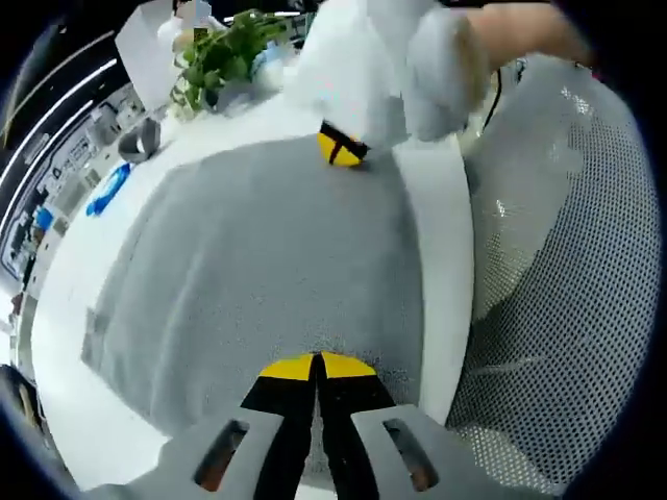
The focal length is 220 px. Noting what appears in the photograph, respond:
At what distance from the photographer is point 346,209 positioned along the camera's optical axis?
0.186 metres

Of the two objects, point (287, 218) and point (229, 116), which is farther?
point (229, 116)

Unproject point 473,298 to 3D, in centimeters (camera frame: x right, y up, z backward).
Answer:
(10.6, -3.2, -12.9)

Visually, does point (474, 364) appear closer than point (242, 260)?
Yes

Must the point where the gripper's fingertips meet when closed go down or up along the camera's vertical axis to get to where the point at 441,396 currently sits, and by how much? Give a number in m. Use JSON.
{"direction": "down", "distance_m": 0.036}

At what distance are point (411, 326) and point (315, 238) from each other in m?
0.097

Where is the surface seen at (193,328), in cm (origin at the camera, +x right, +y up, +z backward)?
(-10.2, -5.8, -14.2)

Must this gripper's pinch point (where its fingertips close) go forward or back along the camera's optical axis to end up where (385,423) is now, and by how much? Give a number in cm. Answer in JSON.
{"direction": "back", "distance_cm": 7.4}

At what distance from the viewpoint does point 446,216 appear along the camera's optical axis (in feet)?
0.558

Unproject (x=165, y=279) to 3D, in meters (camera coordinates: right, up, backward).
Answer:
(-0.155, -0.025, -0.172)

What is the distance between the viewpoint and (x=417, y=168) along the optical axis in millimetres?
209

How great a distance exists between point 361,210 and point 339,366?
13.1cm

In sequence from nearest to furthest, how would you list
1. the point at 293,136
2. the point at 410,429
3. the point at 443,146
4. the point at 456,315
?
1. the point at 410,429
2. the point at 456,315
3. the point at 443,146
4. the point at 293,136

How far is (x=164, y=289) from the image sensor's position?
0.166 meters

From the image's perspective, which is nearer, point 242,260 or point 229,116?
point 242,260

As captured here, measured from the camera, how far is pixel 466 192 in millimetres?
183

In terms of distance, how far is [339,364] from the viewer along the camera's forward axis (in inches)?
3.54

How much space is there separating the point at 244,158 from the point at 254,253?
0.549 feet

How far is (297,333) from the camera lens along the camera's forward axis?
13.4cm

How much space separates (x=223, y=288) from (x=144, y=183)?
37.0cm

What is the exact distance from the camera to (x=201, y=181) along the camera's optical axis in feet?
0.833

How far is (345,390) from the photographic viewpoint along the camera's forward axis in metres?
0.070

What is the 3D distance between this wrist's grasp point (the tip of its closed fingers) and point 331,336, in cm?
0.9

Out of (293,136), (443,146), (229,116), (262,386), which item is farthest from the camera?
(229,116)

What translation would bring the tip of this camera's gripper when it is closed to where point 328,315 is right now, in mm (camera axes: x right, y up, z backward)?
(5, 11, -14)

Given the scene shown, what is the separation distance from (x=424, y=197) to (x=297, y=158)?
0.150m

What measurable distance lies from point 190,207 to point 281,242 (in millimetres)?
144
